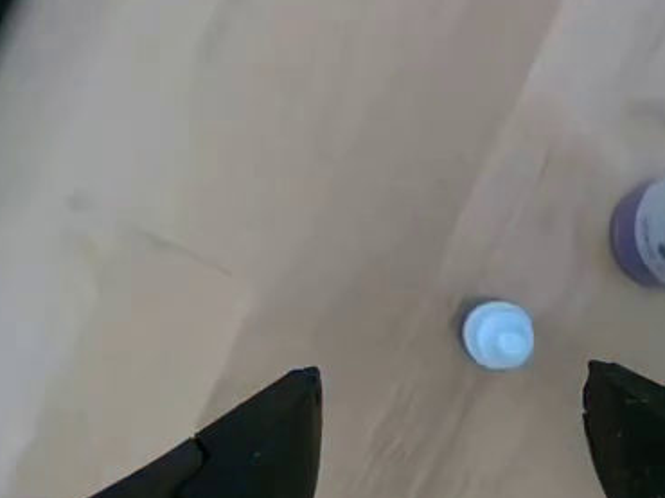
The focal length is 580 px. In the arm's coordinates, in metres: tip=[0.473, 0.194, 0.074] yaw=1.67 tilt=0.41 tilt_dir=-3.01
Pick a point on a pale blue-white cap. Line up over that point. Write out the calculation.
Pale blue-white cap: at (500, 326)
Going straight down, the gripper lands at: (431, 353)
Error right in the picture ~ 0.015 m
Error up in the picture ~ 0.009 m
Picture right, in the arm's axes = (cos(yaw), sin(yaw)) = (cos(1.67), sin(1.67)) = (-0.099, 0.995)
Picture up, in the arm's axes = (-sin(yaw), cos(yaw)) = (-0.995, -0.099)
Move = error right * picture right + error up * picture up = 0.015 * (-0.099, 0.995) + 0.009 * (-0.995, -0.099) = (-0.010, 0.014) m
Goal = tip + move = (0.473, 0.194) + (-0.010, 0.014) = (0.463, 0.208) m
Distance to move = sqrt((-0.010)**2 + 0.014**2) = 0.017 m
Lined up before the move (within 0.02 m)? 0.017 < 0.02, so yes
